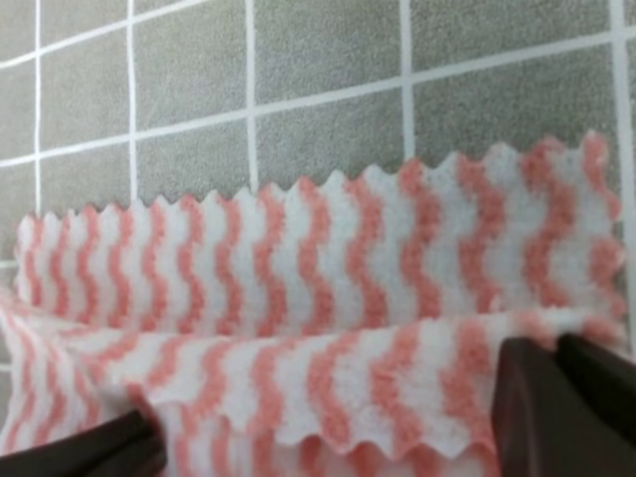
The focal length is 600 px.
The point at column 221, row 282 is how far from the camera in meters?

0.181 meters

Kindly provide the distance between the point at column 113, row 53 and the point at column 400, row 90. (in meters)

0.109 meters

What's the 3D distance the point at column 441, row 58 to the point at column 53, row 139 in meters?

0.145 meters

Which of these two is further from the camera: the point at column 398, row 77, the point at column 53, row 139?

the point at column 53, row 139

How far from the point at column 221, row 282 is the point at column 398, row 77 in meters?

0.077 meters

